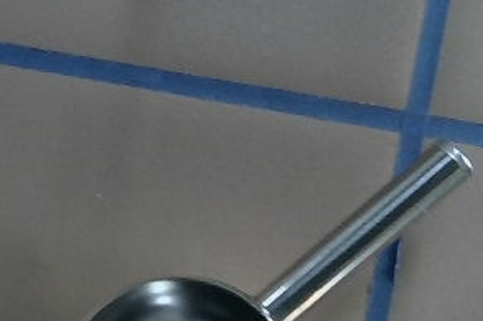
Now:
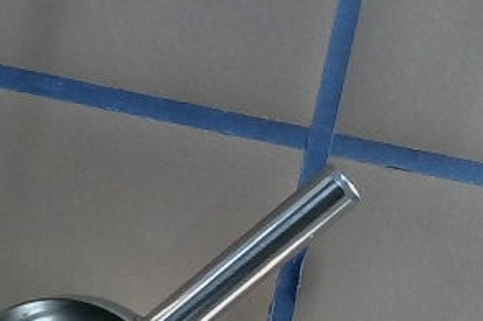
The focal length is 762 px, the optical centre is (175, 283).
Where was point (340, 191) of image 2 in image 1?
[454, 164]
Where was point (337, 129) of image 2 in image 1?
[431, 111]
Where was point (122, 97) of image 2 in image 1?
[218, 86]
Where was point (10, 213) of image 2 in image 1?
[111, 201]
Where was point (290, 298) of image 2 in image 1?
[388, 278]
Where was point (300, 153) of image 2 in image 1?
[396, 136]
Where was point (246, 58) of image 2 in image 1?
[339, 44]
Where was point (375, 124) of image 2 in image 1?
[468, 105]
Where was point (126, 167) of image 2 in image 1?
[223, 153]
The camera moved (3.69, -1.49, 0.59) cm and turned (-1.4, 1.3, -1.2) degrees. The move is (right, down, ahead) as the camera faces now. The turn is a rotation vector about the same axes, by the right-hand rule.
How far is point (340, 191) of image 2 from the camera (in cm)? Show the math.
Match in image 1: (454, 164)
Lens distortion: small
Without the rotation = (454, 164) rotated by (1.4, -1.3, 1.2) degrees = (438, 152)
Shift in x = 438 - 340 = 98 px
Pixels from centre = 438 - 175 = 263 px
Depth = (focal length * move right - pixels from centre * move ahead) / shift = (762 * 3.69 - 263 * 0.59) / 98 = (2811.78 - 155.17) / 98 = 2656.61 / 98 = 27.1 cm
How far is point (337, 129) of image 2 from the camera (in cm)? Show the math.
Match in image 1: (431, 111)
Lens distortion: small
Without the rotation = (431, 111) rotated by (1.4, -1.3, 1.2) degrees = (417, 98)
Shift in x = 417 - 337 = 80 px
Pixels from centre = 417 - 175 = 242 px
Depth = (focal length * move right - pixels from centre * move ahead) / shift = (762 * 3.69 - 242 * 0.59) / 80 = (2811.78 - 142.78) / 80 = 2669 / 80 = 33.4 cm
